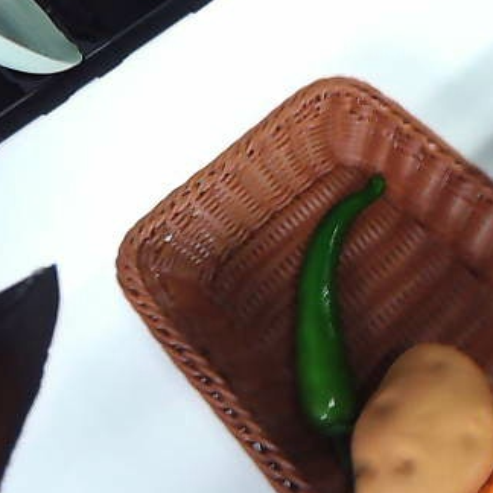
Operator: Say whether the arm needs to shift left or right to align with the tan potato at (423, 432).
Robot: right
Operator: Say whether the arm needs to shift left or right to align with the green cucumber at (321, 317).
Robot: right
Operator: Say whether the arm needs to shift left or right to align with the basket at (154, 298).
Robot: left
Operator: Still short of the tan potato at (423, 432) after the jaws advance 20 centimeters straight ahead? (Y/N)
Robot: N
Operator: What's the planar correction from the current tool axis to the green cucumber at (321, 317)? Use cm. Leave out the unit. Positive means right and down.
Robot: [1.6, 15.7]
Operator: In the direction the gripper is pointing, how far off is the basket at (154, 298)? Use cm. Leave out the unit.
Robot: 21.8
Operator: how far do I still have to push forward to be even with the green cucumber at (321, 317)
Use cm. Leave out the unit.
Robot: 22.0
